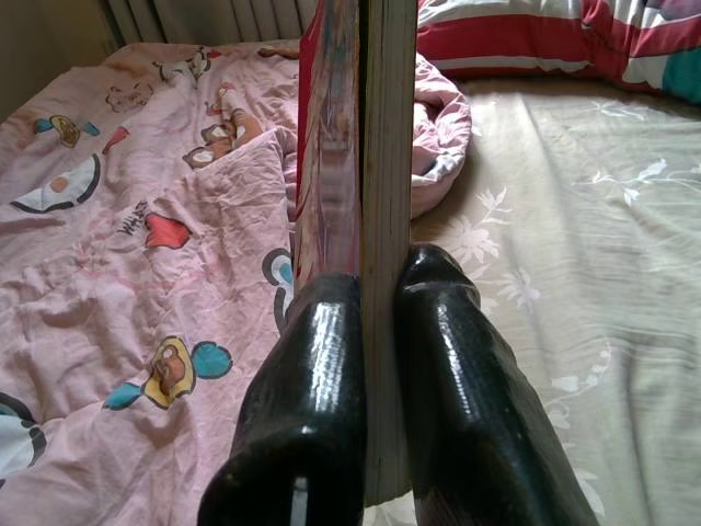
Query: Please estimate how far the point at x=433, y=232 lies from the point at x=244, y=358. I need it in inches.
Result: about 12.4 inches
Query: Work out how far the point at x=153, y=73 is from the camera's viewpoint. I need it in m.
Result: about 1.144 metres
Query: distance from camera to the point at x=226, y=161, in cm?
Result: about 63.8 centimetres
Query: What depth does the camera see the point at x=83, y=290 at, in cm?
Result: about 51.1 centimetres
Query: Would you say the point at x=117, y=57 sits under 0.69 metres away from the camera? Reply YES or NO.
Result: NO
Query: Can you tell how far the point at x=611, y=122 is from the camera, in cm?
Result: about 77.4 centimetres
